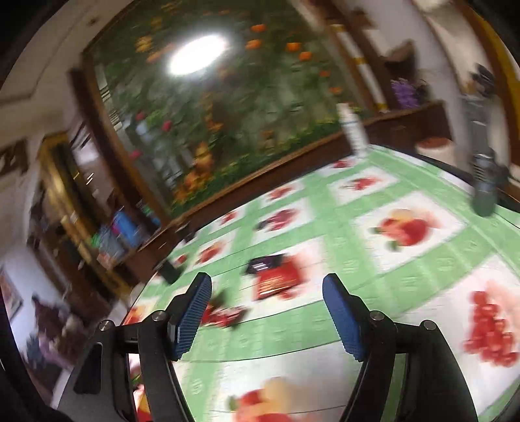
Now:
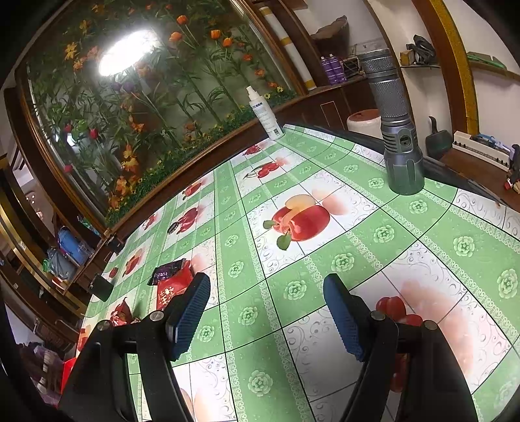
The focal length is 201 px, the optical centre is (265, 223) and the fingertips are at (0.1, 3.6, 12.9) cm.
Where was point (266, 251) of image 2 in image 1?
[377, 252]
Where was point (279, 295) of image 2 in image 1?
[396, 288]
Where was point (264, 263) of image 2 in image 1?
[377, 262]
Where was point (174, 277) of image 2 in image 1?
[277, 269]
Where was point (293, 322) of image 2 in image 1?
[411, 309]
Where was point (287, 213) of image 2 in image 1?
[392, 222]
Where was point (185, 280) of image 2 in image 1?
[291, 272]
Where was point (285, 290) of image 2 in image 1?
[401, 284]
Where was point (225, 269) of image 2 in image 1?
[338, 265]
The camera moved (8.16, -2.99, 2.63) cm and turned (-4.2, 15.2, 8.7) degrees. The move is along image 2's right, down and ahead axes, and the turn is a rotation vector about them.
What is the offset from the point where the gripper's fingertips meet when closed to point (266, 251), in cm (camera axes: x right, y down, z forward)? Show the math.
Match in image 1: (377, 252)
Lens distortion: too large to triangulate
Estimated depth ≈ 22.7 cm
Right of the camera = (x - centre x) × depth / focal length = (266 - 265) × 22.7 / 201 = 0.1 cm
Down from the camera = (y - centre y) × depth / focal length = (251 - 223) × 22.7 / 201 = 3.2 cm
Offset = (right, down, depth) - fingertips = (0.1, 3.2, 22.7) - (0.1, 3.6, 12.9) = (0.0, -0.4, 9.8) cm
Between the fingers? no
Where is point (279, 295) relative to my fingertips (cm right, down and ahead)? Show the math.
Match in image 1: (396, 288)
Lens distortion: too large to triangulate
Estimated depth ≈ 17.6 cm
Right of the camera ≈ 1.3 cm
Down from the camera ≈ 6.6 cm
Offset = (right, down, depth) - fingertips = (1.3, 6.6, 17.6) - (0.1, 3.6, 12.9) = (1.2, 3.0, 4.7) cm
Between the fingers? no
